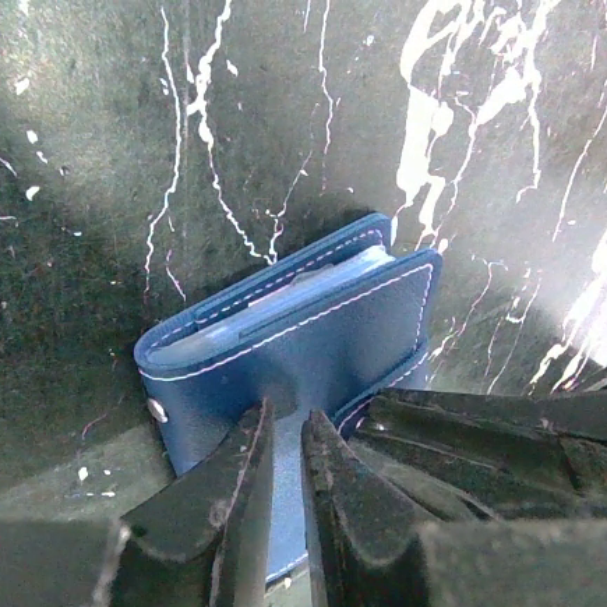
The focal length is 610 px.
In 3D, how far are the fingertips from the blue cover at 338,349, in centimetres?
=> Roughly 2.1 cm
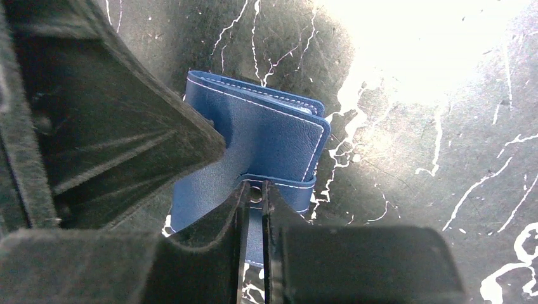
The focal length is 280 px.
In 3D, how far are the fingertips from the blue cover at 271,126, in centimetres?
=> Roughly 3.5 cm
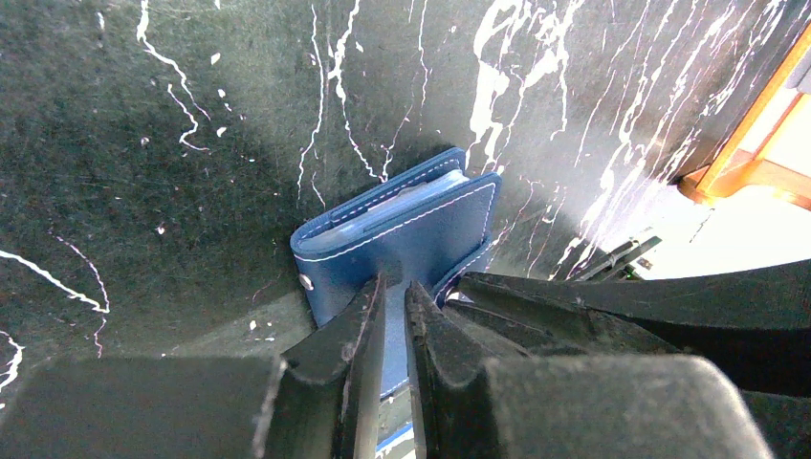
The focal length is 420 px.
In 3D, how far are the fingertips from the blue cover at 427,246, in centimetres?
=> Roughly 1.8 cm
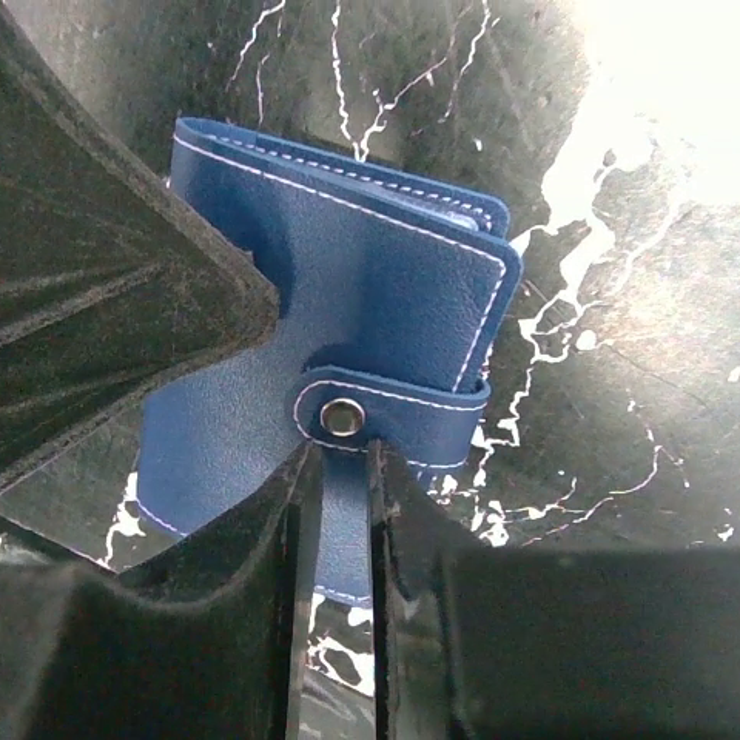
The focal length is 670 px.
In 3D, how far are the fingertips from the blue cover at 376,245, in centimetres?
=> Roughly 4.7 cm
